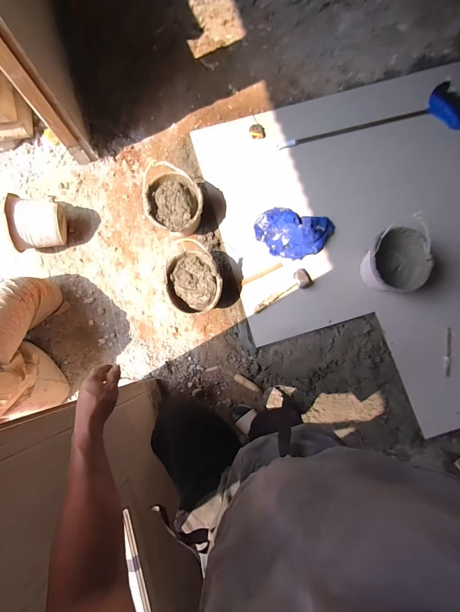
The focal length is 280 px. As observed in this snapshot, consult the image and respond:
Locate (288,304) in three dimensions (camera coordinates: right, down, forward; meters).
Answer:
(0.283, -0.005, 1.350)

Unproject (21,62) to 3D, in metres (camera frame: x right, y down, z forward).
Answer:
(-0.733, -0.856, 0.979)

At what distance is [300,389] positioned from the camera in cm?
128.1

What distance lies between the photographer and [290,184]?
144.1 centimetres

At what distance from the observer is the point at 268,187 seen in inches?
56.56

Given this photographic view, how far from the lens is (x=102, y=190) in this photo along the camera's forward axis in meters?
1.48

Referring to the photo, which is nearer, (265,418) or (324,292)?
(265,418)

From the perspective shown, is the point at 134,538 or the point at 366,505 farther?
the point at 134,538

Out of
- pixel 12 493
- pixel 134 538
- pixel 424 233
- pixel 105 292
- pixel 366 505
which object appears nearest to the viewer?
pixel 366 505

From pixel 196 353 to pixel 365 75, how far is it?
185.9 centimetres

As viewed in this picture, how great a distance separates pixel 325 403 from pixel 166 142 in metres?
1.57

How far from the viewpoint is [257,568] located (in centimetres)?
24.4

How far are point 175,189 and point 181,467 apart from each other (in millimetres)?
1104

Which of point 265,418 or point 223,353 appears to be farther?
point 223,353

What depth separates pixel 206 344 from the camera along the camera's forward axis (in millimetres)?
1357

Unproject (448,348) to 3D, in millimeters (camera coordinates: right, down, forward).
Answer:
(1029, 201, 1315)

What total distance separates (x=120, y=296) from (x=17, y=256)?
1.908ft

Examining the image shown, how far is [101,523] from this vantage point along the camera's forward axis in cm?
33.0

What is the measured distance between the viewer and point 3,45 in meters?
0.92

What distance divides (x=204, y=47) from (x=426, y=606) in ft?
7.28

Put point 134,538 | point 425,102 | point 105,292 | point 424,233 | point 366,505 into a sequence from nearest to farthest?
point 366,505 < point 134,538 < point 424,233 < point 105,292 < point 425,102

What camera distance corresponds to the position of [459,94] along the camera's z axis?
5.360ft

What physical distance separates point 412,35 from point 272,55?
0.81m
